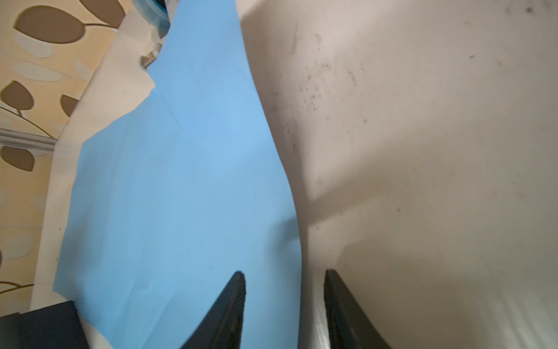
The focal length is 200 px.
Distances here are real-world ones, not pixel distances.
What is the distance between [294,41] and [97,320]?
0.360 meters

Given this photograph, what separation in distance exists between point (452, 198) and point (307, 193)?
0.064 metres

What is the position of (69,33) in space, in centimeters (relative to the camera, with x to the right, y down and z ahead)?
(-46.9, -27.5, 42.2)

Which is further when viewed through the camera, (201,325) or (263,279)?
(263,279)

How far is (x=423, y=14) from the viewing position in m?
0.093

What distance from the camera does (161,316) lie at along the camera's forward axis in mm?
161

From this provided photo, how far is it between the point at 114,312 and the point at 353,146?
293mm

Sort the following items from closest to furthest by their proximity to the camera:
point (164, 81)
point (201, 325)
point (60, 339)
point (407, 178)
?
point (201, 325), point (407, 178), point (164, 81), point (60, 339)

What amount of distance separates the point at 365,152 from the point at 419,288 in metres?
0.059

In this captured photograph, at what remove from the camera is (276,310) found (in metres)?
0.113

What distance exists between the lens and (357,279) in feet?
0.304

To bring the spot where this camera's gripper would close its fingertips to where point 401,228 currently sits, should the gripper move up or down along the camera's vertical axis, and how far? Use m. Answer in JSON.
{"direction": "up", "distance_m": 0.026}

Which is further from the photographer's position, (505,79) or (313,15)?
(313,15)

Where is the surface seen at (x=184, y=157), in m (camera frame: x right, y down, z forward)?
(-0.091, -0.010, 0.174)

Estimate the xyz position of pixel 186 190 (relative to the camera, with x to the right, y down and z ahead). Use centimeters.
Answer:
(-8.4, 1.6, 16.5)

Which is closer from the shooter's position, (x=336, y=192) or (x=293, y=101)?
(x=336, y=192)

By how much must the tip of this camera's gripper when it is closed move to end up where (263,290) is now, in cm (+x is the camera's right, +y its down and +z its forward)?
(-1.2, 1.8, 2.4)

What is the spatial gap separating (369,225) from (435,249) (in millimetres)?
26

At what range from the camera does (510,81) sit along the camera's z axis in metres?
0.074

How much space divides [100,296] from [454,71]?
385 millimetres

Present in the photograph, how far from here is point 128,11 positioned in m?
0.386

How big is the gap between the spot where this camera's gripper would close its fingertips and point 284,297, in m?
0.025

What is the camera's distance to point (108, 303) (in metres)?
0.223

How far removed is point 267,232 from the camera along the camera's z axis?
121mm

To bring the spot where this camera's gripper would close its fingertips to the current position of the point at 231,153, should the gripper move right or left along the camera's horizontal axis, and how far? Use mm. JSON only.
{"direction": "left", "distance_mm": 37}

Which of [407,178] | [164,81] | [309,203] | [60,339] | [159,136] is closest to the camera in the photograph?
[407,178]

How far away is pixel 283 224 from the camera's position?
0.117 m
